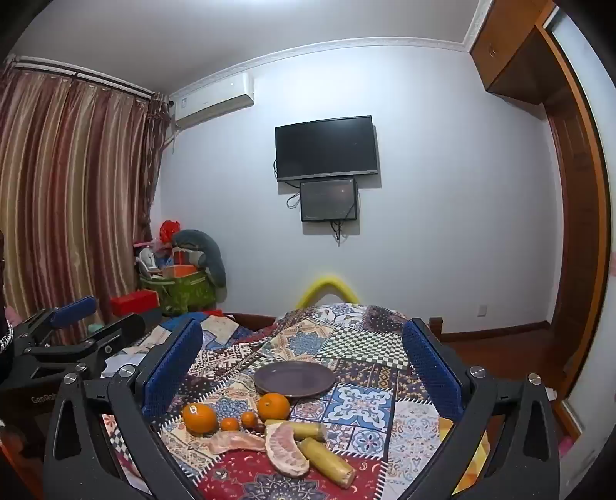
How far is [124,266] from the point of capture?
158.2cm

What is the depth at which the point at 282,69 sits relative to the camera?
5.182 feet

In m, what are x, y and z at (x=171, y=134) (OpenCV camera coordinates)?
(-1.329, -1.245, 1.971)

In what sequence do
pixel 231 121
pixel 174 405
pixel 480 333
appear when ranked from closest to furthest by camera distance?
pixel 174 405 < pixel 480 333 < pixel 231 121

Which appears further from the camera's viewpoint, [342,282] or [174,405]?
[342,282]

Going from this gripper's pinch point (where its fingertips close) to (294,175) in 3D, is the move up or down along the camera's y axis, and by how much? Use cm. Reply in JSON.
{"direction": "up", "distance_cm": 59.7}

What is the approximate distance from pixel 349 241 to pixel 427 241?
569mm

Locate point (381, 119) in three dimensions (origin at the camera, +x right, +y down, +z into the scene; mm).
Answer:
(581, -982, 1450)

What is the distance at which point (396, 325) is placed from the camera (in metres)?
0.784

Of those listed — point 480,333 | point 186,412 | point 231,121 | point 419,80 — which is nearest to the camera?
point 186,412

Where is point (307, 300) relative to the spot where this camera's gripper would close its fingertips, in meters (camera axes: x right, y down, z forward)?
(0.046, 0.304, 1.653)

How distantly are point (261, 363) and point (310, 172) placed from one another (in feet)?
4.367

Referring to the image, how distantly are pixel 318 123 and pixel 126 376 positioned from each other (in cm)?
176.8

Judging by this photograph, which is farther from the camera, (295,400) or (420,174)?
(420,174)

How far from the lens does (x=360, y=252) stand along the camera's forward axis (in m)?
1.643

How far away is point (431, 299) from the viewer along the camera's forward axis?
1.540 metres

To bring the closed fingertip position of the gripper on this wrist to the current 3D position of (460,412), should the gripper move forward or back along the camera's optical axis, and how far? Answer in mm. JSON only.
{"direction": "back", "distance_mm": 71}

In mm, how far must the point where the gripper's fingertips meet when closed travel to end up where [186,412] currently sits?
375

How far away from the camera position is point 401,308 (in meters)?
1.613

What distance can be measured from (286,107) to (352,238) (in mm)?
1155

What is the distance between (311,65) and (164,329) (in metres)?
2.155

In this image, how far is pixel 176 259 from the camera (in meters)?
1.753

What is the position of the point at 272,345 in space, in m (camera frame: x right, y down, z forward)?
(-0.088, 0.281, 0.701)

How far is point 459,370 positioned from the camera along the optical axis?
72 mm

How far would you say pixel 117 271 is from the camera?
1512 mm

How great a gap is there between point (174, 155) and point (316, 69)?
1.567 metres

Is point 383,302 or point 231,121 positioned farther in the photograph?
point 231,121
